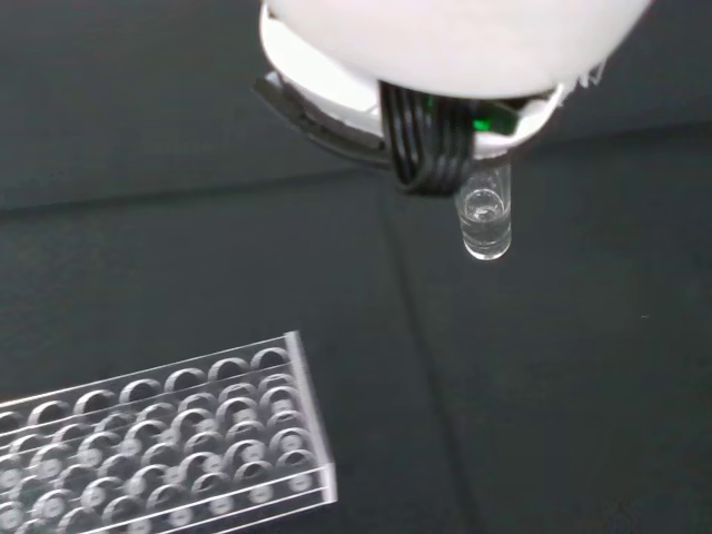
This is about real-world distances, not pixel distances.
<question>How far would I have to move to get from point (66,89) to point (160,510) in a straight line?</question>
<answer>about 0.386 m</answer>
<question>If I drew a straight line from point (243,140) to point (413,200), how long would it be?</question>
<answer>about 0.153 m</answer>
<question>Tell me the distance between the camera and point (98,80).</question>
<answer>about 0.606 m</answer>
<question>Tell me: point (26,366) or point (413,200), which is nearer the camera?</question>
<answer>point (26,366)</answer>
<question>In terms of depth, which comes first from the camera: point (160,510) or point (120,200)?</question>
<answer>point (160,510)</answer>
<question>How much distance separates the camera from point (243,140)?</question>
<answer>about 0.569 m</answer>
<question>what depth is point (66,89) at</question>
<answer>about 0.599 m</answer>
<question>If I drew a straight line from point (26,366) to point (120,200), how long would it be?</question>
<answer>about 0.145 m</answer>
